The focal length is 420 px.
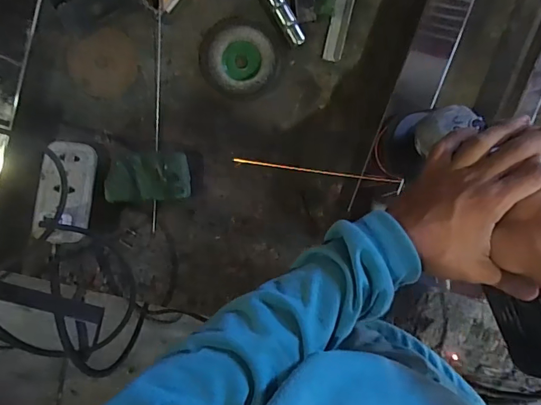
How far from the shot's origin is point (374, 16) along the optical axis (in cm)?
54.0

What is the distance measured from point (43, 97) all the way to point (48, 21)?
8.7cm

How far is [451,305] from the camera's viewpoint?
611mm

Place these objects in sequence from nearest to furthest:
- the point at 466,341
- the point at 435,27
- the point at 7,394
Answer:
the point at 435,27
the point at 466,341
the point at 7,394

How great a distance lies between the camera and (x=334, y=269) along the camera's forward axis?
1.135ft

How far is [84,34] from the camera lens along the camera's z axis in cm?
49.5

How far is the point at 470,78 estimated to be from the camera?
0.565 meters

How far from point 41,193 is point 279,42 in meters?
0.341

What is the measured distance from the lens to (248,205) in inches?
21.78

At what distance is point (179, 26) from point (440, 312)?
0.515m

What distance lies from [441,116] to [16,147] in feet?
1.489

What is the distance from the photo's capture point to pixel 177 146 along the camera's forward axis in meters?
0.529

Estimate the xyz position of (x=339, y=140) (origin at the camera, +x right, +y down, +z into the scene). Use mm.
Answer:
(88, -81, 554)

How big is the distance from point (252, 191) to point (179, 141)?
11.3 centimetres

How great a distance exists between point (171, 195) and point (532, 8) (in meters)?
0.521

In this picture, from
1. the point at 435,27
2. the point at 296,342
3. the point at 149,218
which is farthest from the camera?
the point at 149,218

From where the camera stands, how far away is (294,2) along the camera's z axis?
514 mm

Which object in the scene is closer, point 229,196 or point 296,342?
point 296,342

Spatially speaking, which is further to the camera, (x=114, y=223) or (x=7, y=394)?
(x=7, y=394)

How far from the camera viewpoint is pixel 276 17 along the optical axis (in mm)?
508

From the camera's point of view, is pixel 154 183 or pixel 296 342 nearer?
pixel 296 342

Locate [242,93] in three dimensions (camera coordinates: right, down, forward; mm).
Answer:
(-34, -134, 517)

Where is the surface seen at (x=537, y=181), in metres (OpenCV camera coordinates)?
(0.211, -0.017, 0.353)
